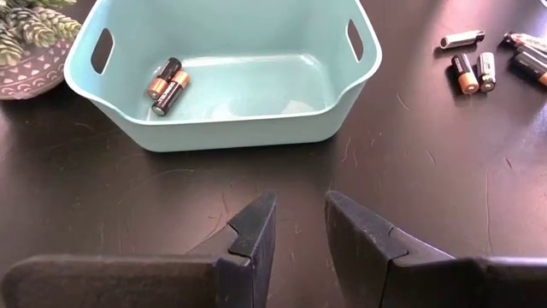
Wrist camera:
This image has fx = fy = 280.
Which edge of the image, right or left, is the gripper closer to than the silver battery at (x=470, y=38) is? left
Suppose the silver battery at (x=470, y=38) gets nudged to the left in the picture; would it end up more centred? yes
